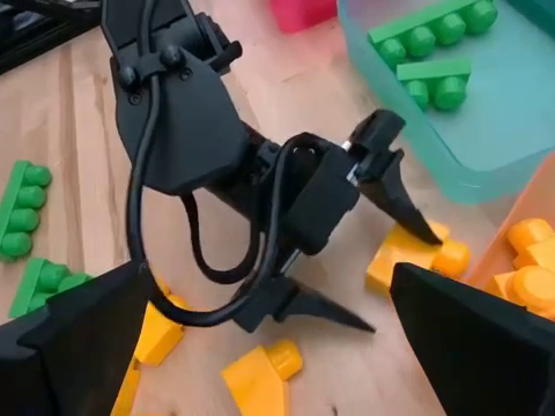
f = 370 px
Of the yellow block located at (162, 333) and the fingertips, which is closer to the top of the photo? the fingertips
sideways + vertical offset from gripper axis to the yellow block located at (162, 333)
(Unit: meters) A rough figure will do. 0.08m left / 0.15m down
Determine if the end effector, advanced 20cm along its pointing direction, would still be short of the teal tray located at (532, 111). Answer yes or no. yes
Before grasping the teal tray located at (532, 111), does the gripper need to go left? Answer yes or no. no
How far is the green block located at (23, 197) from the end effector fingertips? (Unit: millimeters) about 435mm
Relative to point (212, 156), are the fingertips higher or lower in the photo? lower
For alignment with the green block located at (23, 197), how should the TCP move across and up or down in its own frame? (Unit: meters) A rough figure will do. 0.27m left / 0.09m down
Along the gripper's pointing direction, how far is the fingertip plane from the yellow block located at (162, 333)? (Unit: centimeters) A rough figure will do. about 16cm
